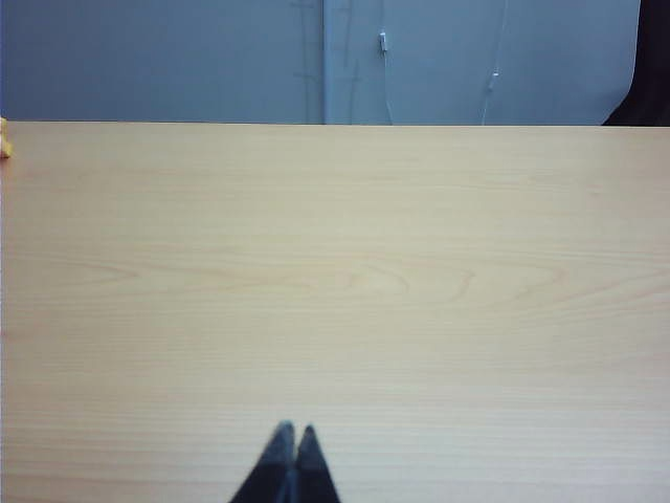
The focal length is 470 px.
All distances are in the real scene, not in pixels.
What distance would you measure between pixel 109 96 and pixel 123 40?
0.149 metres

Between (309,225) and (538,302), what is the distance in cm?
21.7

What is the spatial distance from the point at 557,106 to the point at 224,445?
1.266 metres

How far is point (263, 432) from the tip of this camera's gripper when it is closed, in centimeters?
18.5

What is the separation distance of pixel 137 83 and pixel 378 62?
607mm

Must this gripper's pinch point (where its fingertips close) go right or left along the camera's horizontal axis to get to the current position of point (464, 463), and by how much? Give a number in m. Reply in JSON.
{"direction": "right", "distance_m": 0.072}

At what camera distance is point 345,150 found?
0.632 metres

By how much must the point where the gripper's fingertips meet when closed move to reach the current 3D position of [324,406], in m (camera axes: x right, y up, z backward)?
(-0.002, -0.052, -0.185)

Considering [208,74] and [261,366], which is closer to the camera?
[261,366]

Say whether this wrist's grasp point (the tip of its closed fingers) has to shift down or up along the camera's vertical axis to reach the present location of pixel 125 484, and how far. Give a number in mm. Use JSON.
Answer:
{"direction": "down", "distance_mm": 78}

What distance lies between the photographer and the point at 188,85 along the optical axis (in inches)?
47.68

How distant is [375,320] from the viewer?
34.5 centimetres

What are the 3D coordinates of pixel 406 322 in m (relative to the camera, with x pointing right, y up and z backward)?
(0.045, -0.050, -0.344)

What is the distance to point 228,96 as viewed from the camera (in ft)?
4.049

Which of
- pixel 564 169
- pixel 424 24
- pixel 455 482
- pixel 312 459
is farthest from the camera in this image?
pixel 424 24

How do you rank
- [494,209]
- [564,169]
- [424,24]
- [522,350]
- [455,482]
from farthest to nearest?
[424,24], [564,169], [494,209], [522,350], [455,482]

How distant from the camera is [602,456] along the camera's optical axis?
254 mm

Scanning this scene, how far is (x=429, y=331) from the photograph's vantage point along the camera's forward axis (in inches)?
13.20

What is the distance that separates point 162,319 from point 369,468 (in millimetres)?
185

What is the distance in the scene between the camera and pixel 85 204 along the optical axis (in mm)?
493

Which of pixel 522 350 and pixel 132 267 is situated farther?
pixel 132 267

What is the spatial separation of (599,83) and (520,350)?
3.772 feet

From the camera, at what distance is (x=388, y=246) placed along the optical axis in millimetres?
429

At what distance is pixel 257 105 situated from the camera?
1.250 m

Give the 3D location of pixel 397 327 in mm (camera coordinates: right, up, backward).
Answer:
(38, -53, -338)

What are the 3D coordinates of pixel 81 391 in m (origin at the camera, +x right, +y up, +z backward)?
(-0.159, -0.084, -0.289)

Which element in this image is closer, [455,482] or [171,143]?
[455,482]
